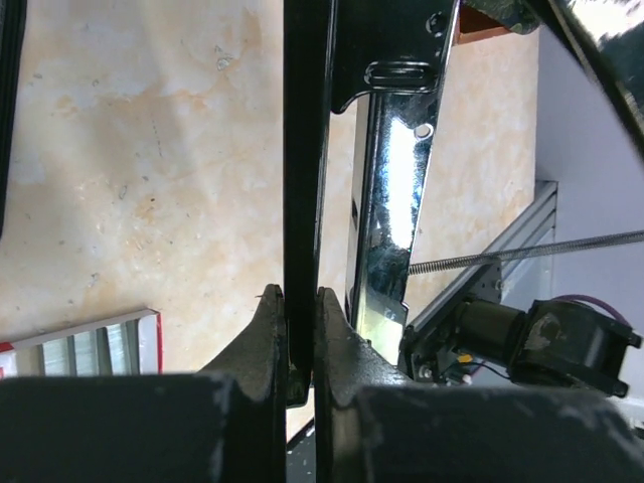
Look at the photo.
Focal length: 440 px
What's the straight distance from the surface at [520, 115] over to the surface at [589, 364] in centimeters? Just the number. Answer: 29.9
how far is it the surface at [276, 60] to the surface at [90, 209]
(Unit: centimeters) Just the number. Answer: 13.4
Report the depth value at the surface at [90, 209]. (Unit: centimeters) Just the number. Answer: 19.2
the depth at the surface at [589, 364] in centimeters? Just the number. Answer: 37.6
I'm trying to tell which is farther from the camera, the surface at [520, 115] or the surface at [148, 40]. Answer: surface at [520, 115]
